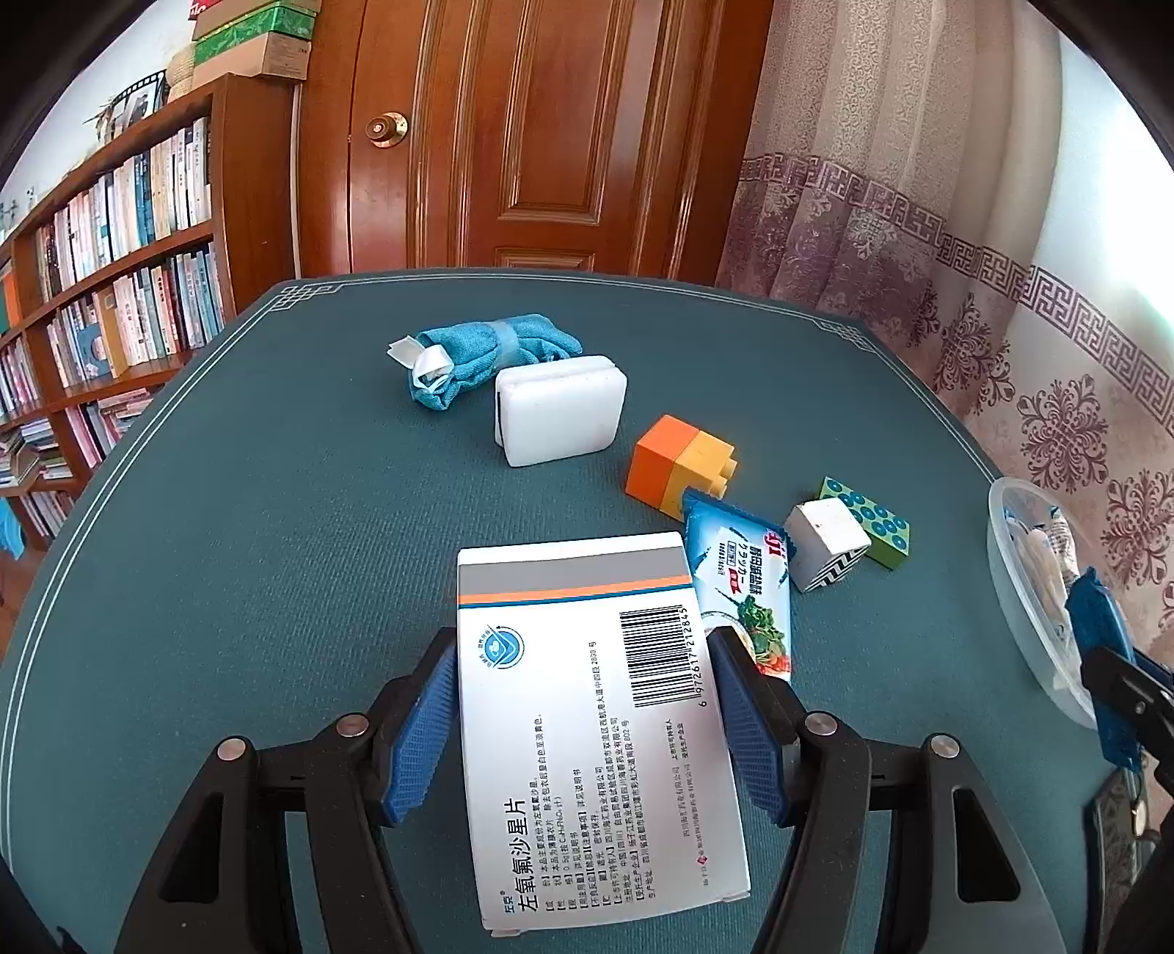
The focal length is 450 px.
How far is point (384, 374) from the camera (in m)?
0.272
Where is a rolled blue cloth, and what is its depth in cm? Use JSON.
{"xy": [485, 357], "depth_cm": 23.8}
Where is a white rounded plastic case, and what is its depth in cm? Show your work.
Position in the image: (562, 419)
Endpoints: (554, 361), (569, 457)
Span in pixels = √((569 − 554)² + (457 − 361)²) = 97 px
Physical span ≈ 4.9 cm
Distance = focal length × physical span ÷ span in pixels = 450 × 4.9 ÷ 97 = 22.7 cm
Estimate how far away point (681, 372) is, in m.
0.318
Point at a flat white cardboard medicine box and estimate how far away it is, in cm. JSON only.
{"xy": [595, 723], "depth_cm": 9.7}
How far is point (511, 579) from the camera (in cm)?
11.6
